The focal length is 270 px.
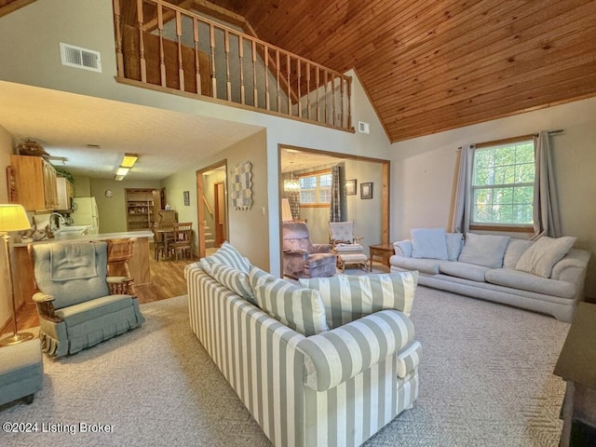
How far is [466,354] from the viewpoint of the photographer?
2299 millimetres

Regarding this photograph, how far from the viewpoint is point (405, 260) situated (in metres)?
4.27

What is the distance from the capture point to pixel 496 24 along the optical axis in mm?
3123

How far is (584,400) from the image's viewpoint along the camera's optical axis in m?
1.24

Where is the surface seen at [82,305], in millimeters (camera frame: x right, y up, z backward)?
(-2019, -772, -2512)

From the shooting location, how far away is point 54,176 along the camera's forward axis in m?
4.53

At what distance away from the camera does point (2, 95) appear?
2449mm

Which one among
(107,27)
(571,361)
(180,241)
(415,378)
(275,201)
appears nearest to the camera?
(571,361)

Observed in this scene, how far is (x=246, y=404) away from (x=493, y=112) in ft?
16.4

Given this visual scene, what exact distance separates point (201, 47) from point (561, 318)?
6885mm

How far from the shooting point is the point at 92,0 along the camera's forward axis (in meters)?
2.49

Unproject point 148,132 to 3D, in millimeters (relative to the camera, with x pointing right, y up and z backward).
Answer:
(-2048, 1244, -3676)

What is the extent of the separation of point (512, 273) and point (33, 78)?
17.6 ft

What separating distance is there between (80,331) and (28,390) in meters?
0.66

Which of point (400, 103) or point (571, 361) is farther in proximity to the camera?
point (400, 103)

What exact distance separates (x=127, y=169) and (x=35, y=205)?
3145mm

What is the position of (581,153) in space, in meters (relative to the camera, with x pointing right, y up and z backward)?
(3.70, 0.92, -3.50)

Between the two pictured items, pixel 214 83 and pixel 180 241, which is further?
pixel 180 241

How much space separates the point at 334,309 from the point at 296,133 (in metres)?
3.22

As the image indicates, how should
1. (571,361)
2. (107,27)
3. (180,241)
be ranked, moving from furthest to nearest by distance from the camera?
(180,241)
(107,27)
(571,361)

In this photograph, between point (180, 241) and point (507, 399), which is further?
point (180, 241)

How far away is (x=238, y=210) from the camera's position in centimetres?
475

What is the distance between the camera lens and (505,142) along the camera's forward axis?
413cm
